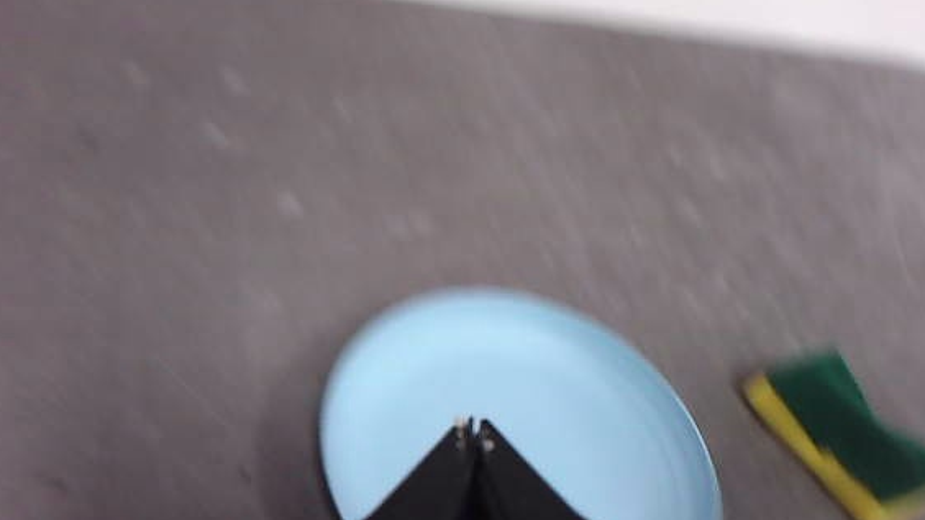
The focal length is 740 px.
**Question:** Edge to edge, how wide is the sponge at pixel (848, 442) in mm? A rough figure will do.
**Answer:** about 53 mm

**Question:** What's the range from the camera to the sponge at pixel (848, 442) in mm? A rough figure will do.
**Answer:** about 433 mm

